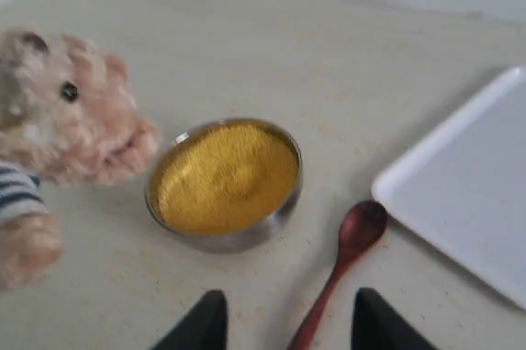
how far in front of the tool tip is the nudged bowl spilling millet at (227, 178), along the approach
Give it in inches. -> 11.8 in
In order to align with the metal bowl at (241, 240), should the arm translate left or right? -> Left
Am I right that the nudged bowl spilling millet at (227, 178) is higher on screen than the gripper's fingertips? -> Yes
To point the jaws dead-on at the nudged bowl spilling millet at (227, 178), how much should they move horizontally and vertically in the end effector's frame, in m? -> 0.056 m to the left / 0.055 m down
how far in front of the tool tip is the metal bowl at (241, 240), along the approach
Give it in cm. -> 22.8 cm
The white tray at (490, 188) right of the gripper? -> Yes
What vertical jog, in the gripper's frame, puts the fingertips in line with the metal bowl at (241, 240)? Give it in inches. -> 3.4 in down
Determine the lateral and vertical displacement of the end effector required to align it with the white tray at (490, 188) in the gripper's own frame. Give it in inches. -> 7.3 in to the right / 2.5 in down
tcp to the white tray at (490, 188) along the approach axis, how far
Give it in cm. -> 29.1 cm
